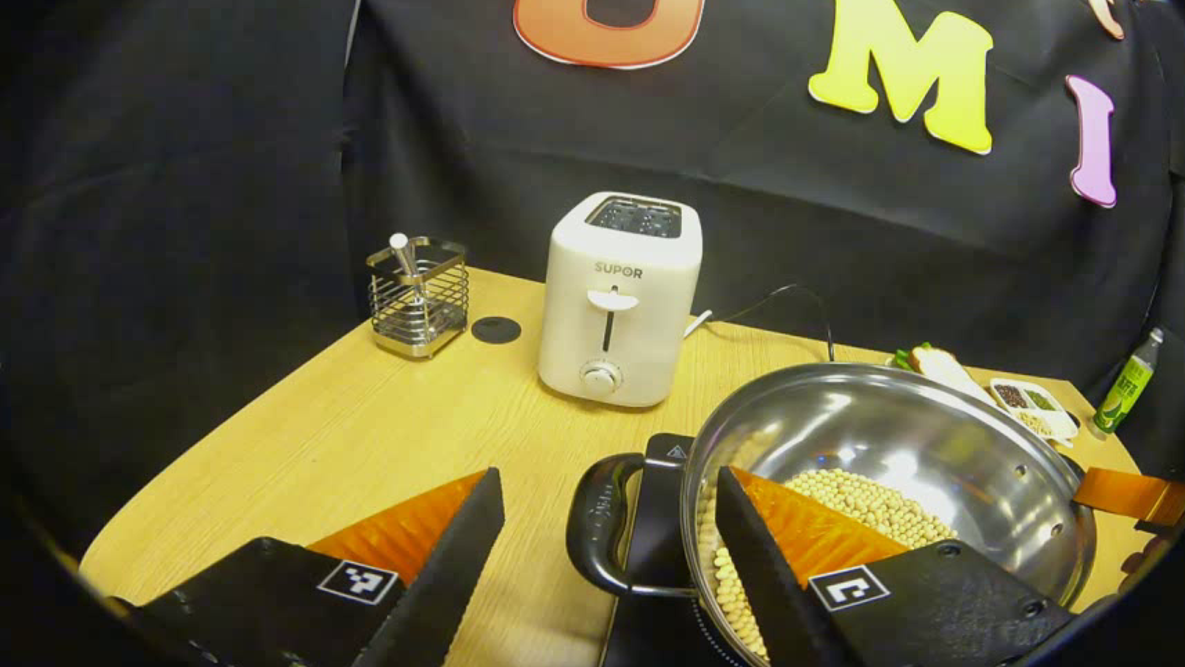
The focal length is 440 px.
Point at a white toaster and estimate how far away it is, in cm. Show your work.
Position in the image: (627, 241)
Edges: (546, 285), (691, 311)
Span in the image = √((691 - 546)² + (311 - 285)²) = 147 px
Physical span ≈ 10.9 cm
Depth = focal length × physical span / span in the image = 440 × 10.9 / 147 = 32.6 cm
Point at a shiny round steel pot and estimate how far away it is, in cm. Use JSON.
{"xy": [835, 414], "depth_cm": 25.9}
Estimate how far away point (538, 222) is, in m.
0.603
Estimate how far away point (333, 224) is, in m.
0.537
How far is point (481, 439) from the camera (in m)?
0.289
